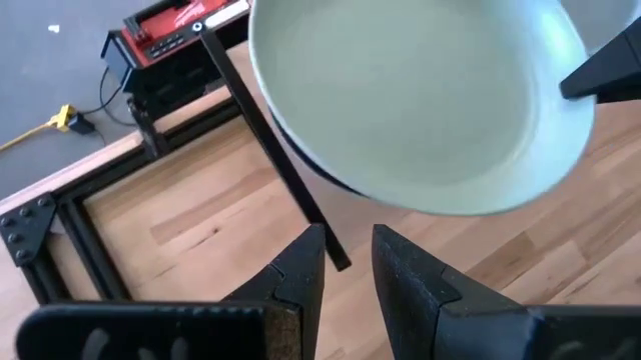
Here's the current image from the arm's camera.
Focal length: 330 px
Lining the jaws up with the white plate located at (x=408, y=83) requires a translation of 41 millimeters right and 45 millimeters up.
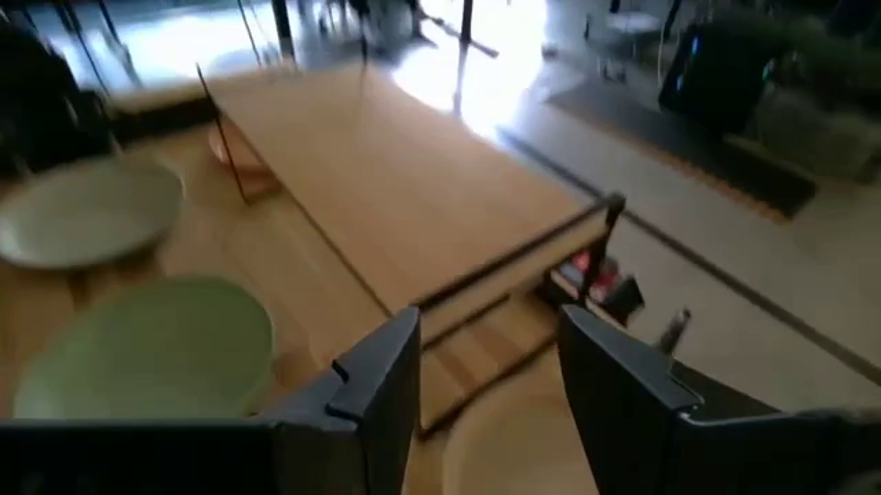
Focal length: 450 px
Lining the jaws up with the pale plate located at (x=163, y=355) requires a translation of 279 millimeters left and 185 millimeters down.
